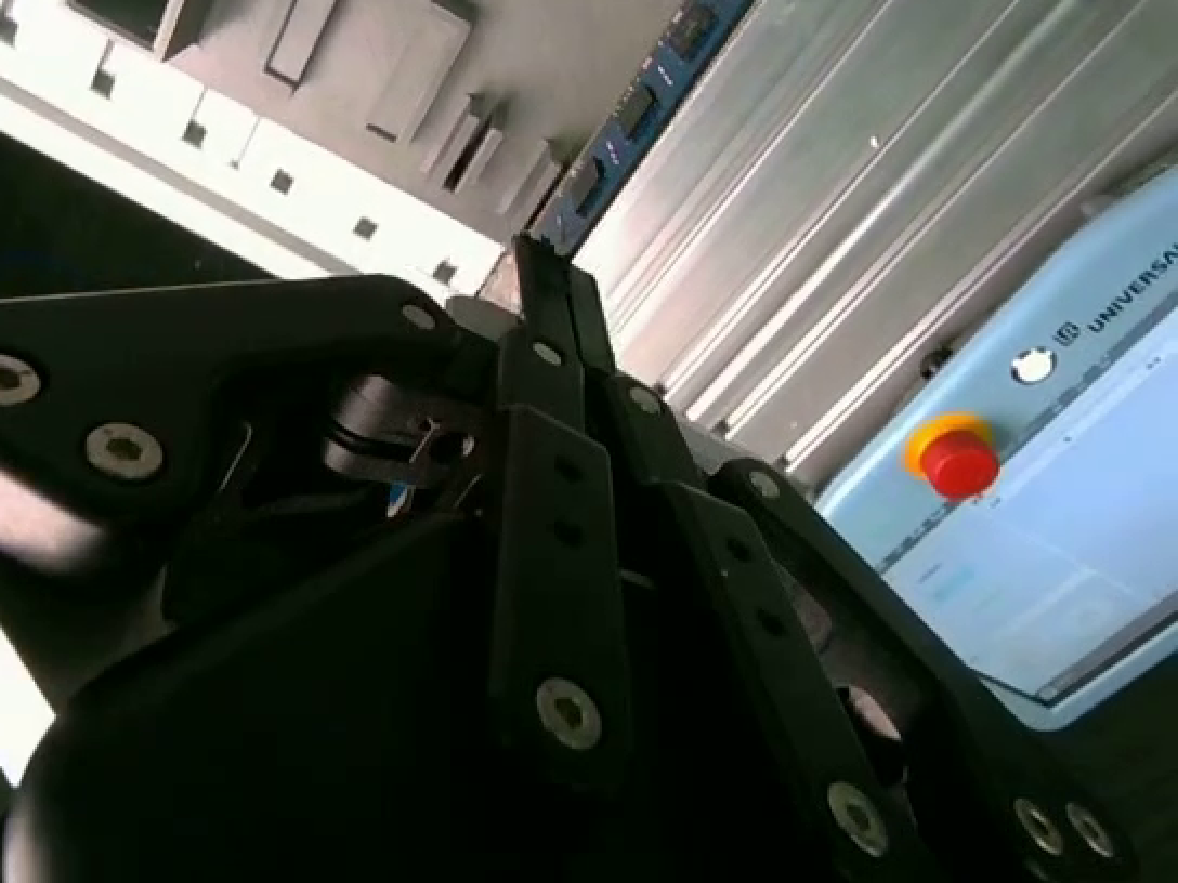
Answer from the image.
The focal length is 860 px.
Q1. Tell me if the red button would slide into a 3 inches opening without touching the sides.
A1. Yes

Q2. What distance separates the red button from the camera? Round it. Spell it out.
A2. Fourteen inches

